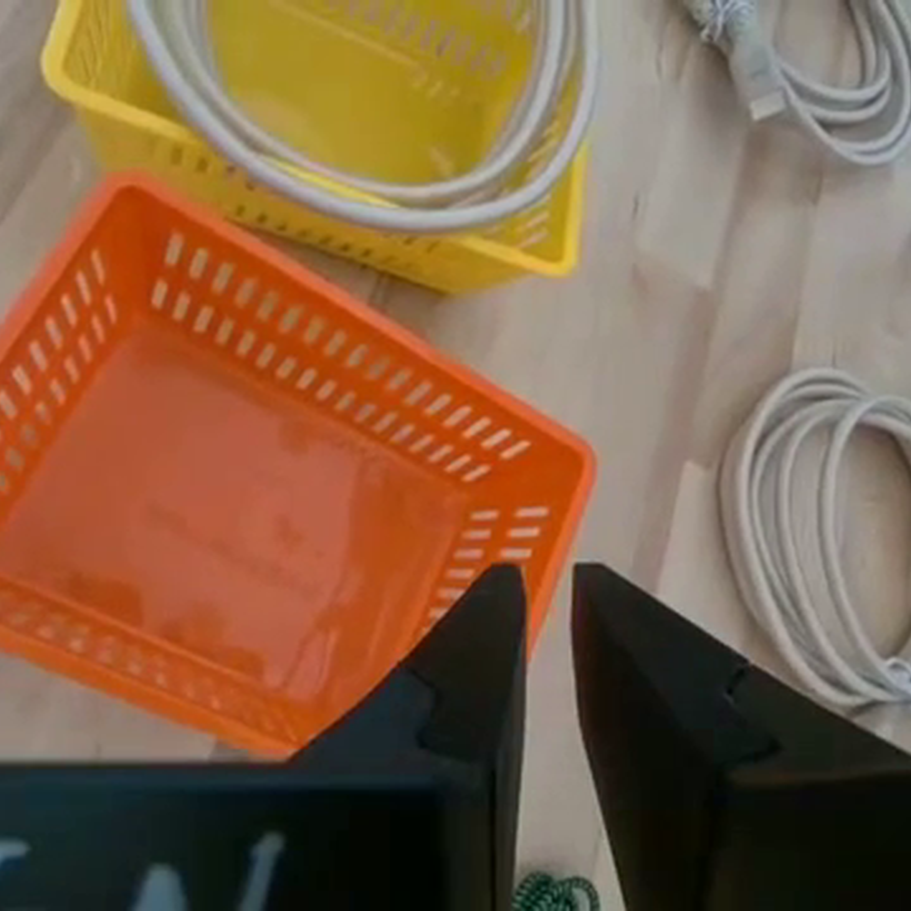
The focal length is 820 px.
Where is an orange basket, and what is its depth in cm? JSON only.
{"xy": [213, 484], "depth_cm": 24.8}
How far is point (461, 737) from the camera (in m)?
0.062
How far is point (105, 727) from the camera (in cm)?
22.6
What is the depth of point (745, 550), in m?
0.324
